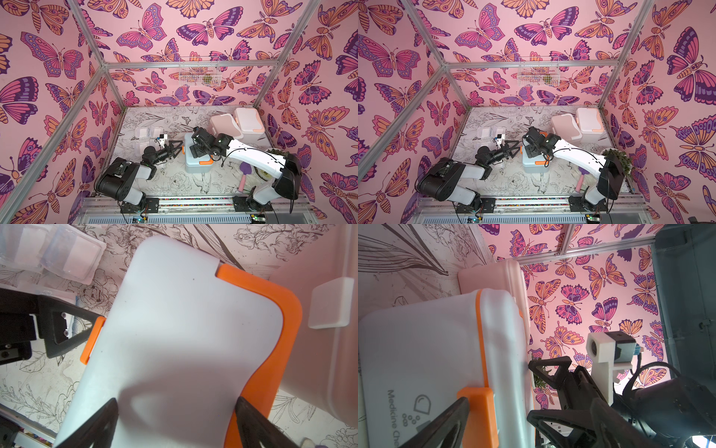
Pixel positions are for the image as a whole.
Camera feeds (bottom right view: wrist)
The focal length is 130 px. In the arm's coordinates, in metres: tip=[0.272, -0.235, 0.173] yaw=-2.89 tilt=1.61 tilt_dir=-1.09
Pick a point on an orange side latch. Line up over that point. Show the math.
Orange side latch: pixel (478, 416)
Where the gripper would land: (487, 411)
Error right in the image ≈ 0.001 m
Error up in the image ≈ -0.001 m
Image right, in the arm's axes = (cos(yaw), sin(yaw)) = (cos(-2.89), sin(-2.89)) = (-0.969, -0.249)
Image up, in the arm's axes = (-sin(yaw), cos(yaw)) = (0.249, -0.969)
Move = error right × image right + error up × image up = 0.001 × (-0.969, -0.249) + (-0.001) × (0.249, -0.969) = (-0.001, 0.001) m
New position = tip + move = (0.272, -0.235) + (-0.001, 0.001) = (0.271, -0.234) m
Distance to move = √((-0.001)² + 0.001²) = 0.001 m
Lined up already (within 0.02 m)? 0.001 < 0.02, so yes
